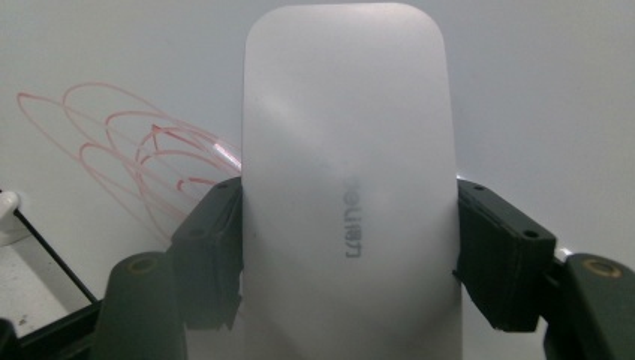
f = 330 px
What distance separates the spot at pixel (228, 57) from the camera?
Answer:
Approximately 6.8 inches.
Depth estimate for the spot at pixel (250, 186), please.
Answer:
Approximately 3.4 inches.
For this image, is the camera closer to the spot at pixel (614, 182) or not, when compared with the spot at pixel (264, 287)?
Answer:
No.
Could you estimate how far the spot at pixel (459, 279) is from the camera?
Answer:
Approximately 3.4 inches.
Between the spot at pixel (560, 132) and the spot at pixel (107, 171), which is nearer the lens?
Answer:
The spot at pixel (560, 132).
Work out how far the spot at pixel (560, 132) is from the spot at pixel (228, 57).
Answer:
Approximately 6.4 inches.
